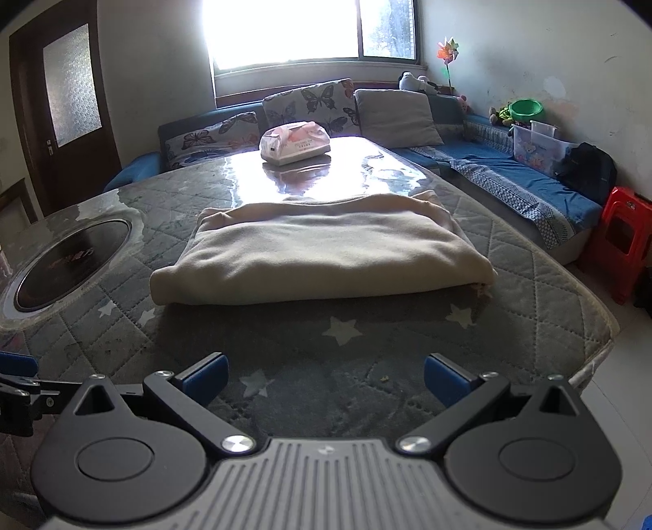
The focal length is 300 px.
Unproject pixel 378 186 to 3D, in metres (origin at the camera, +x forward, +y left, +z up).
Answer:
(0.409, -0.074, 0.134)

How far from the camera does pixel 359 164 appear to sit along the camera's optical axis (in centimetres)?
50.2

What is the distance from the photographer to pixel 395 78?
2.453 meters

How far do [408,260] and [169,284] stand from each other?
17.9 centimetres

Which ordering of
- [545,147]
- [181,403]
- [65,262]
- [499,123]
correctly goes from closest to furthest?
[181,403]
[65,262]
[545,147]
[499,123]

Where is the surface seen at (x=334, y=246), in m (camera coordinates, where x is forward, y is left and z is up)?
(0.245, -0.007, 0.028)

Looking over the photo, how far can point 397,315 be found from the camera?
21.1cm

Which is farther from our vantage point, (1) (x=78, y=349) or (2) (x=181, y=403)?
(1) (x=78, y=349)

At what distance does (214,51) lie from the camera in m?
1.959

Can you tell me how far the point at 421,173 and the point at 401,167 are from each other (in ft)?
0.143

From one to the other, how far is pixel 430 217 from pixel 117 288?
12.99 inches

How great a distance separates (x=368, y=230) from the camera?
0.880ft

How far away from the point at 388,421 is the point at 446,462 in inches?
4.34

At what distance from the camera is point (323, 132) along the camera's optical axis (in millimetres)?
548

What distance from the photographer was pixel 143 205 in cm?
45.2

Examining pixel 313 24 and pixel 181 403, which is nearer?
pixel 181 403

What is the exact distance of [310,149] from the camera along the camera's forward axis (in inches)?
21.11
